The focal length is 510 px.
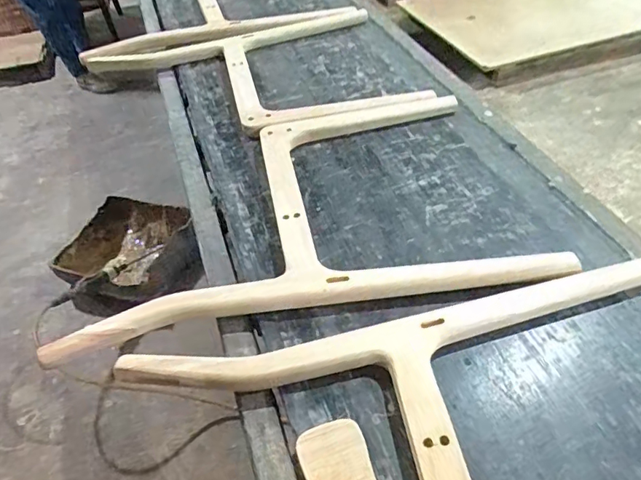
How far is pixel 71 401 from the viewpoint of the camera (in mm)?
1464

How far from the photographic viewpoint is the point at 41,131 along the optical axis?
234.5 cm

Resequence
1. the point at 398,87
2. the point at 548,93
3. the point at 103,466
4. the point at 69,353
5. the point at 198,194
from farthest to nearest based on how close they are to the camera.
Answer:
the point at 548,93 → the point at 103,466 → the point at 398,87 → the point at 198,194 → the point at 69,353

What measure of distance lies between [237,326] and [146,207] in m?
1.24

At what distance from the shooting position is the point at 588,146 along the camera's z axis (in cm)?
214.3

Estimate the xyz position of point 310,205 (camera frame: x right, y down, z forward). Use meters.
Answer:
(-0.018, -0.062, 0.922)

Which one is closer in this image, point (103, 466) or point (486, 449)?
point (486, 449)

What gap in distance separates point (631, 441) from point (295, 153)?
73.9 centimetres

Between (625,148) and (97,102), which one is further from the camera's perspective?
(97,102)

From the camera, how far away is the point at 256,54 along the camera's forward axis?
4.544 feet

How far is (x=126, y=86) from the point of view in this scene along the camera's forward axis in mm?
2564

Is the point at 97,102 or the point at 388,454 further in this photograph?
the point at 97,102

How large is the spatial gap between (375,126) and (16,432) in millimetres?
1278

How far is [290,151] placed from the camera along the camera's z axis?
1.05m

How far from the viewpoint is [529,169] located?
966 millimetres

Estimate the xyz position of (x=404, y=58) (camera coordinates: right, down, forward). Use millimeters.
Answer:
(210, -453, 1279)

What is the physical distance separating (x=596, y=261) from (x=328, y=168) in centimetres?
49.9

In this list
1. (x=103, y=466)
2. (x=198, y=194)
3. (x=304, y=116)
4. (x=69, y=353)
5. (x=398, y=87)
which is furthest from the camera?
(x=103, y=466)

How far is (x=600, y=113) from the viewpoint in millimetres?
2287

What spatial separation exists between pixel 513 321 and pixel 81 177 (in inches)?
79.30

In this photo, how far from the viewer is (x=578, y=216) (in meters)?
0.86

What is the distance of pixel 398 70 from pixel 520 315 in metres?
0.76

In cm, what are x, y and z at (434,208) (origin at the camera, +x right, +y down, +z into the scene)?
(20.2, -5.6, 91.0)
